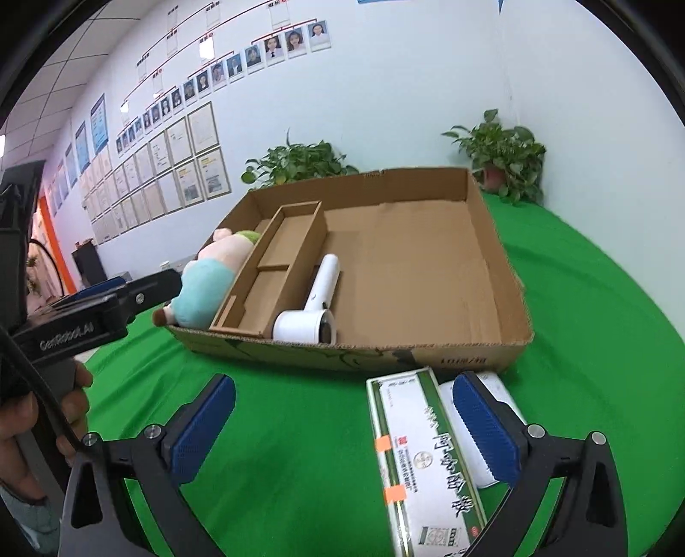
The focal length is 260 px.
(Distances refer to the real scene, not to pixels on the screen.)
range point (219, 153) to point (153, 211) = 109 cm.
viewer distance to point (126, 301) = 11 cm.
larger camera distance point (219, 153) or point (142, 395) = Point (219, 153).
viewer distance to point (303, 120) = 123 cm.
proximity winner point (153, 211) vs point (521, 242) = Point (521, 242).
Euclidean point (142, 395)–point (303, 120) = 148 cm.
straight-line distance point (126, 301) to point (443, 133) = 135 cm.
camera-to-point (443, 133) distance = 103 cm.
